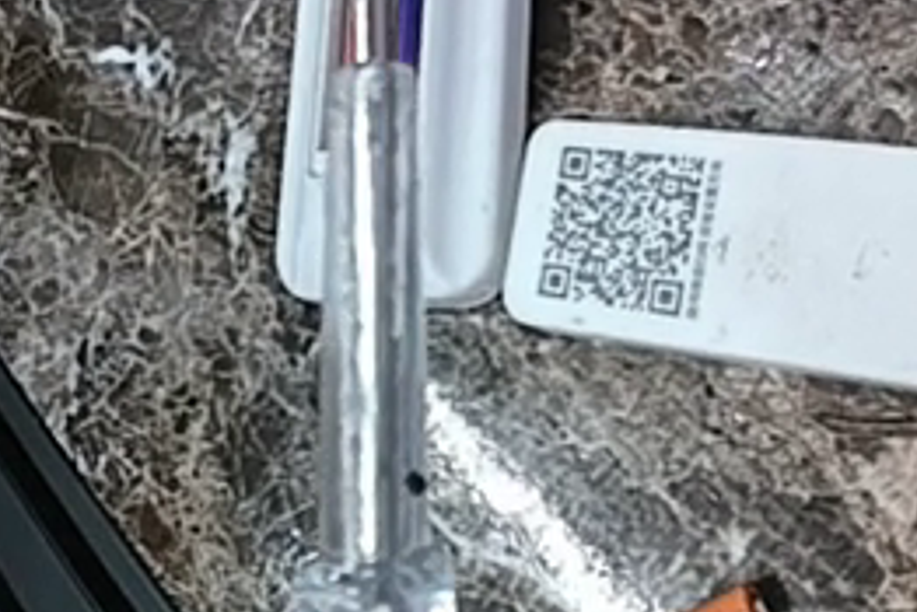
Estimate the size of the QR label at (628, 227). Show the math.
Real size ≈ 2.5 cm
Endpoints: (616, 306), (641, 150)
Apparent size = √((641 - 616)² + (306 - 150)²) = 158 px
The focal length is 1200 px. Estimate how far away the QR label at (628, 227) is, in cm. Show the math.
Depth = focal length · real size / apparent size = 1200 · 2.5 / 158 = 19.0 cm
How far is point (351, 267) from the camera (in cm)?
8.5
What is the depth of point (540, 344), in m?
0.218
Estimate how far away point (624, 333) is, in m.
0.186
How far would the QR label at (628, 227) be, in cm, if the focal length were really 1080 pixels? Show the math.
Depth = focal length · real size / apparent size = 1080 · 2.5 / 158 = 17.1 cm
